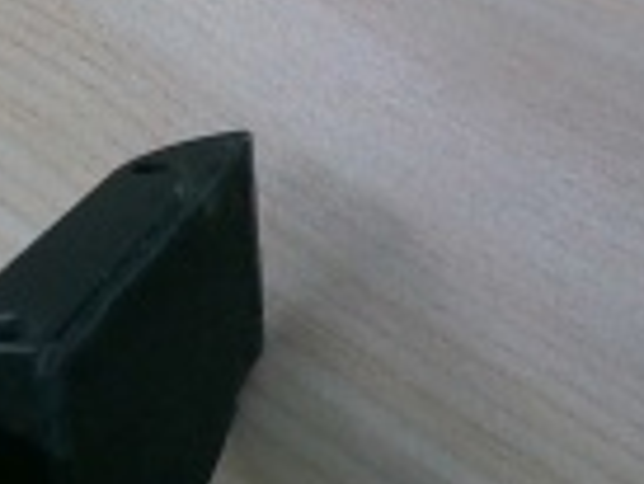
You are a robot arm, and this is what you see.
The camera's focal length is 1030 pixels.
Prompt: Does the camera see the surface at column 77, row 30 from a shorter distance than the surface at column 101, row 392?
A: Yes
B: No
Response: B

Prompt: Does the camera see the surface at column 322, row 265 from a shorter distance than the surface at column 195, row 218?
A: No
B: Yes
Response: A

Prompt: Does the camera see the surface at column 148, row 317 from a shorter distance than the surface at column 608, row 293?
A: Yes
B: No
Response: A

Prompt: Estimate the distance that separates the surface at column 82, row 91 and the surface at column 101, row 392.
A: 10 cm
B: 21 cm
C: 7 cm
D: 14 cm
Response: C

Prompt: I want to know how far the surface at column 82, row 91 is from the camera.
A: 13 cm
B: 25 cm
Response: A

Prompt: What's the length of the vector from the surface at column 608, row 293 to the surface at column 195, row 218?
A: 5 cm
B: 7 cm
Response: A

